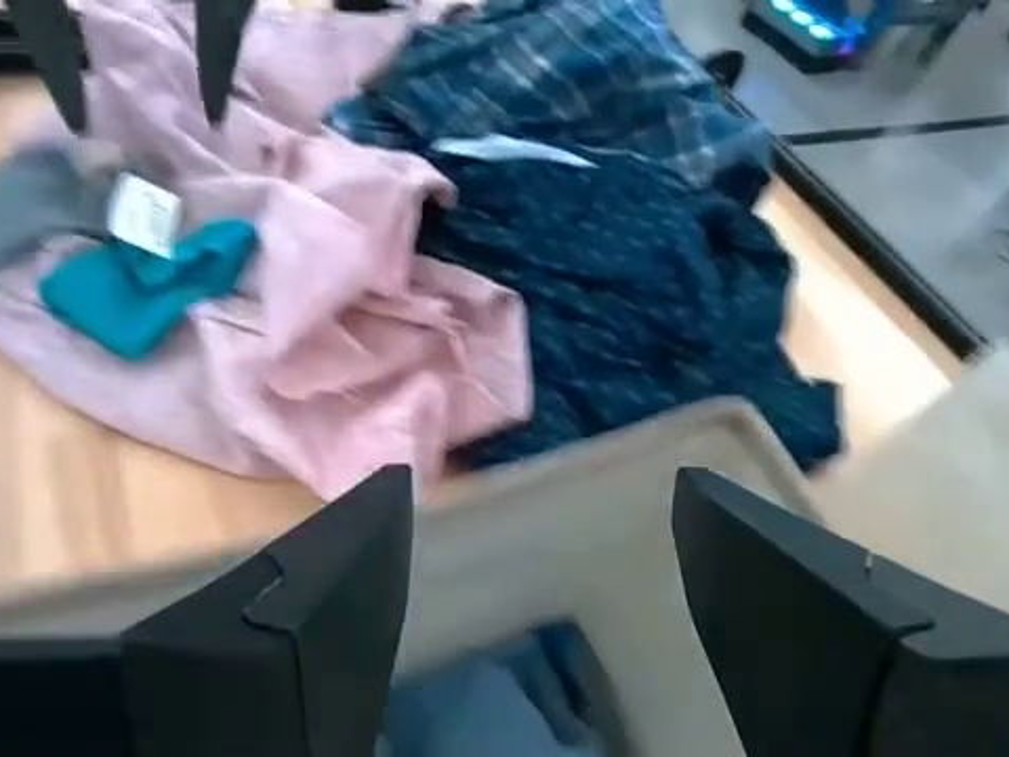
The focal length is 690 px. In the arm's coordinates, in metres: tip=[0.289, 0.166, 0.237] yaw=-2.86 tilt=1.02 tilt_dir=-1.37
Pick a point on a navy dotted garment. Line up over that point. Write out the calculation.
Navy dotted garment: at (646, 266)
Where the gripper would land: (443, 739)
Gap right in the image ≈ 0.104 m
Gap up in the image ≈ 0.243 m
Image right, in the arm's axes = (cos(yaw), sin(yaw)) = (cos(-2.86), sin(-2.86)) = (-0.961, -0.278)
Image up, in the arm's axes = (-sin(yaw), cos(yaw)) = (0.278, -0.961)
Move = gap right × image right + gap up × image up = 0.104 × (-0.961, -0.278) + 0.243 × (0.278, -0.961) = (-0.032, -0.262) m
Target = tip + move = (0.289, 0.166) + (-0.032, -0.262) = (0.257, -0.096) m
Length of the move = √((-0.032)² + (-0.262)²) = 0.264 m
Lined up already (within 0.02 m)? 0.264 ≥ 0.02, so no
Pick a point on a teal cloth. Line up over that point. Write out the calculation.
Teal cloth: at (118, 293)
Where the gripper would land: (443, 739)
Gap right in the image ≈ -0.195 m
Gap up in the image ≈ 0.222 m
Image right, in the arm's axes = (cos(yaw), sin(yaw)) = (cos(-2.86), sin(-2.86)) = (-0.961, -0.278)
Image up, in the arm's axes = (-sin(yaw), cos(yaw)) = (0.278, -0.961)
Move = gap right × image right + gap up × image up = -0.195 × (-0.961, -0.278) + 0.222 × (0.278, -0.961) = (0.249, -0.159) m
Target = tip + move = (0.289, 0.166) + (0.249, -0.159) = (0.538, 0.007) m
Length of the move = √(0.249² + (-0.159)²) = 0.295 m
Lined up already (within 0.02 m)? 0.295 ≥ 0.02, so no
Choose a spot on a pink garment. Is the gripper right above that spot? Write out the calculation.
Pink garment: at (347, 369)
Where the gripper would land: (443, 739)
Gap right in the image ≈ -0.059 m
Gap up in the image ≈ 0.171 m
Image right, in the arm's axes = (cos(yaw), sin(yaw)) = (cos(-2.86), sin(-2.86)) = (-0.961, -0.278)
Image up, in the arm's axes = (-sin(yaw), cos(yaw)) = (0.278, -0.961)
Move = gap right × image right + gap up × image up = -0.059 × (-0.961, -0.278) + 0.171 × (0.278, -0.961) = (0.104, -0.148) m
Target = tip + move = (0.289, 0.166) + (0.104, -0.148) = (0.393, 0.018) m
Length of the move = √(0.104² + (-0.148)²) = 0.181 m
Lined up (within 0.02 m)? 0.181 ≥ 0.02, so no
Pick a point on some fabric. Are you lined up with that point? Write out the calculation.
Fabric: at (38, 198)
Where the gripper would land: (443, 739)
Gap right in the image ≈ -0.260 m
Gap up in the image ≈ 0.283 m
Image right, in the arm's axes = (cos(yaw), sin(yaw)) = (cos(-2.86), sin(-2.86)) = (-0.961, -0.278)
Image up, in the arm's axes = (-sin(yaw), cos(yaw)) = (0.278, -0.961)
Move = gap right × image right + gap up × image up = -0.260 × (-0.961, -0.278) + 0.283 × (0.278, -0.961) = (0.329, -0.200) m
Target = tip + move = (0.289, 0.166) + (0.329, -0.200) = (0.618, -0.034) m
Length of the move = √(0.329² + (-0.200)²) = 0.385 m
Lined up (within 0.02 m)? 0.385 ≥ 0.02, so no
